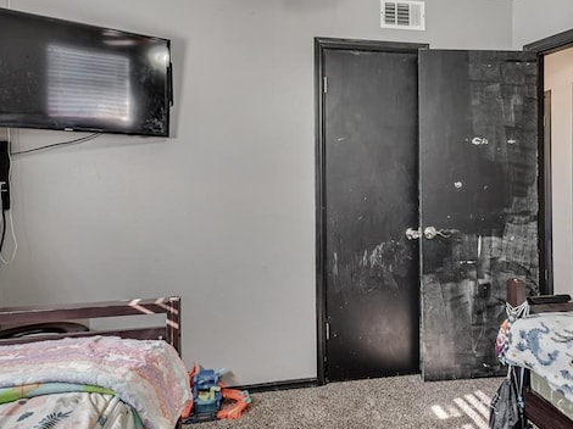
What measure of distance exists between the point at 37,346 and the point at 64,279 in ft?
3.66

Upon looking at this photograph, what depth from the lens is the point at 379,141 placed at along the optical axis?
262cm

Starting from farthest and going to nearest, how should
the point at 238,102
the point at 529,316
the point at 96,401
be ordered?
the point at 238,102 → the point at 529,316 → the point at 96,401

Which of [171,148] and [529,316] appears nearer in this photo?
[529,316]

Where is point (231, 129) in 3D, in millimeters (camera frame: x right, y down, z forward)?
(-323, -504, 2508)

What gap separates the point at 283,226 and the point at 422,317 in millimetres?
1027

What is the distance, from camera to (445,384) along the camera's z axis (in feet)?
8.33

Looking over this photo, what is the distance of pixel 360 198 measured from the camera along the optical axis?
8.62ft

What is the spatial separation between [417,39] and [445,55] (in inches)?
9.1

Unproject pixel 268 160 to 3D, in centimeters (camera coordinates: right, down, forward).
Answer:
(-10, -33, 255)

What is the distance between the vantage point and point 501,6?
2690 mm

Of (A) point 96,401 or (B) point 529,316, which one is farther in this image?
(B) point 529,316

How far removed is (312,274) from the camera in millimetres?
2628

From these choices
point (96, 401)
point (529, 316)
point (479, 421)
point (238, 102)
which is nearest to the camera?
point (96, 401)

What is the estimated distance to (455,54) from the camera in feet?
8.22

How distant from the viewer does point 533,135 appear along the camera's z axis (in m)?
2.56

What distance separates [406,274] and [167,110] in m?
1.75

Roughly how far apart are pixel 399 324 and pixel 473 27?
79.9 inches

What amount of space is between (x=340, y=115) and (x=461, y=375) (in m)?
1.78

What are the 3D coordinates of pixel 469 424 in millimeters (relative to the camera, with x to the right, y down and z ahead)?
(914, 1041, 2083)

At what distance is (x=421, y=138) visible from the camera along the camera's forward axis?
2.54m

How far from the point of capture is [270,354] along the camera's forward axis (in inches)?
103

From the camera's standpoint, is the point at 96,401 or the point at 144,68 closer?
the point at 96,401
